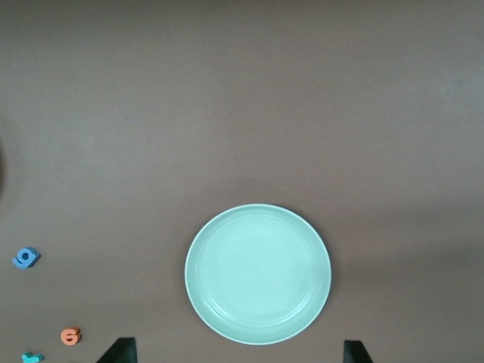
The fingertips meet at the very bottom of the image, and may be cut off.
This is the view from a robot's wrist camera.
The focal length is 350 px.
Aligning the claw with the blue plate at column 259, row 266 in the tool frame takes 0.4 cm to the right and 4.4 cm down.
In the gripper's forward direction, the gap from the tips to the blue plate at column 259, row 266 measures 33.1 cm.
